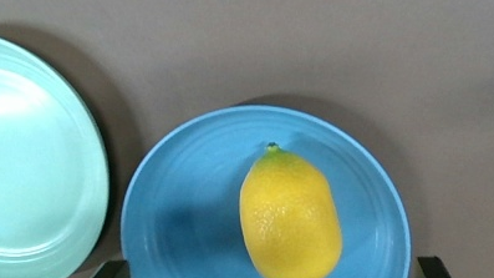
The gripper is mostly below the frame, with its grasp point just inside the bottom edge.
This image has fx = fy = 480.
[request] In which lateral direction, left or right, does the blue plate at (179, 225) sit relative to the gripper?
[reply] Left
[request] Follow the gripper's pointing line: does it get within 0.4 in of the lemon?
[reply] No
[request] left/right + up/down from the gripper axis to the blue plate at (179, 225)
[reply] Left: 3 in; down: 2 in
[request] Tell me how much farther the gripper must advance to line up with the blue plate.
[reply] Approximately 7 in
